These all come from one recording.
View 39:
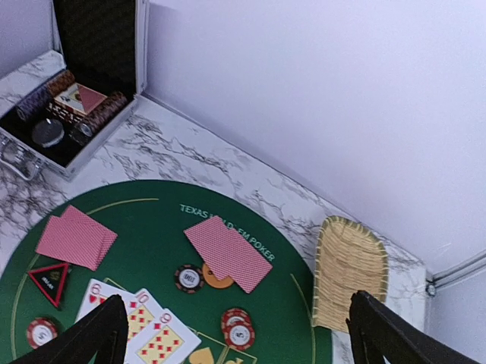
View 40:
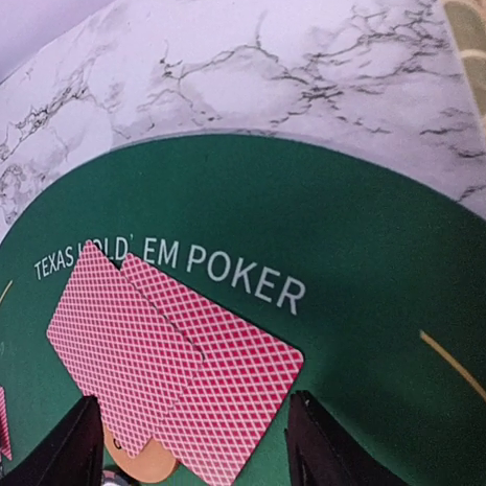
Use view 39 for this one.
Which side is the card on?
left

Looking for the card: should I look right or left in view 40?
left

